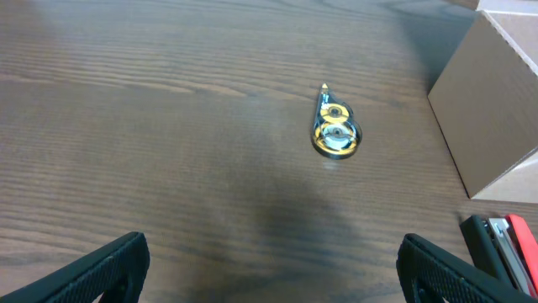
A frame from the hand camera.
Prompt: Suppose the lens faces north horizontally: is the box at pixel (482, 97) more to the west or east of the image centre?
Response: East

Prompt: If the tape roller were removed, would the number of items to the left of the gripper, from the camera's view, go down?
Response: No

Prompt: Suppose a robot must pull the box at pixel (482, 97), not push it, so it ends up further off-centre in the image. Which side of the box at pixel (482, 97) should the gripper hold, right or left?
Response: Right

